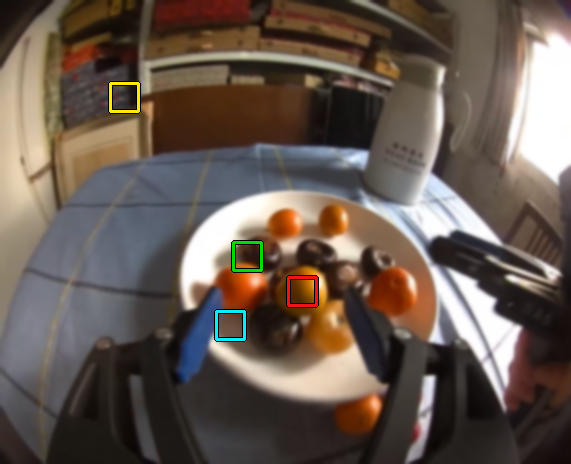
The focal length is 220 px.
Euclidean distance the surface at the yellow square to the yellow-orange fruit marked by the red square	127.0 cm.
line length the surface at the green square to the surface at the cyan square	6.9 cm.
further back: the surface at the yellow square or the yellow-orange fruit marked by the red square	The surface at the yellow square.
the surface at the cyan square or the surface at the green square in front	The surface at the cyan square.
